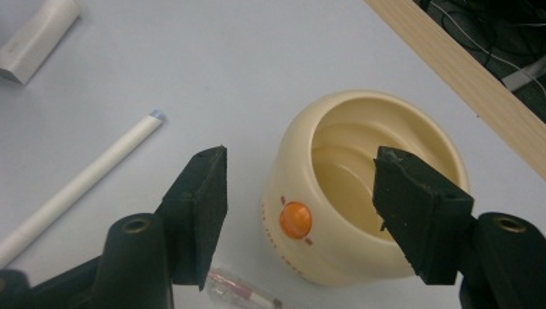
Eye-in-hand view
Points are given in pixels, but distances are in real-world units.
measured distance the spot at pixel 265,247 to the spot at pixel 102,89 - 7.3 inches
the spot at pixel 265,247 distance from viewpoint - 8.5 inches
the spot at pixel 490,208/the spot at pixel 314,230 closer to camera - The spot at pixel 314,230
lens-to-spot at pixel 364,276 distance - 5.4 inches
